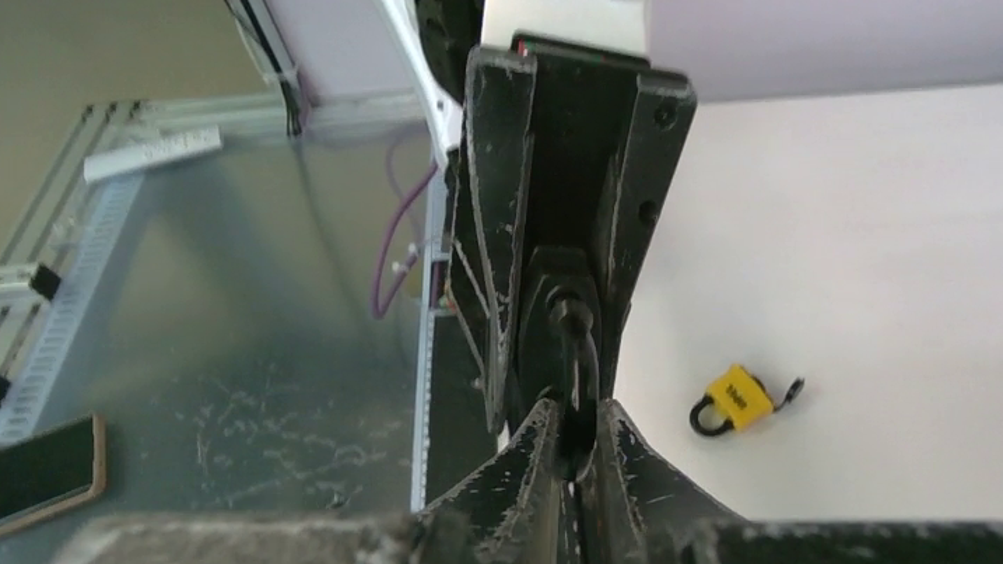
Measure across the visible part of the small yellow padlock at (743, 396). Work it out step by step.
Physical span ≈ 4.6 cm
Endpoints: (729, 369), (756, 420)
Span in the image = √((756 − 729)² + (420 − 369)²) = 58 px
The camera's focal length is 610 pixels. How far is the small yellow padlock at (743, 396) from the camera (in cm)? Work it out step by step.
Distance = focal length × physical span ÷ span in the image = 610 × 4.6 ÷ 58 = 48.4 cm
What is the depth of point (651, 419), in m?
0.508
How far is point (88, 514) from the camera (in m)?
0.471
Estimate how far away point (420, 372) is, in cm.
53.6
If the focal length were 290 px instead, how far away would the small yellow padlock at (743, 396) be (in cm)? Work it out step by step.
Distance = focal length × physical span ÷ span in the image = 290 × 4.6 ÷ 58 = 23.0 cm
